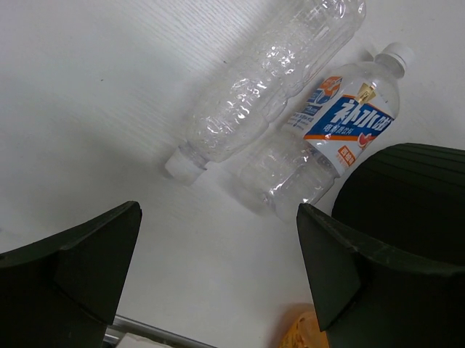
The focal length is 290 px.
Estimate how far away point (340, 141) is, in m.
0.24
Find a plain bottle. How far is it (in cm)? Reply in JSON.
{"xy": [236, 109], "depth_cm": 24.3}
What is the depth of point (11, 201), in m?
0.26
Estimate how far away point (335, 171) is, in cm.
25.7
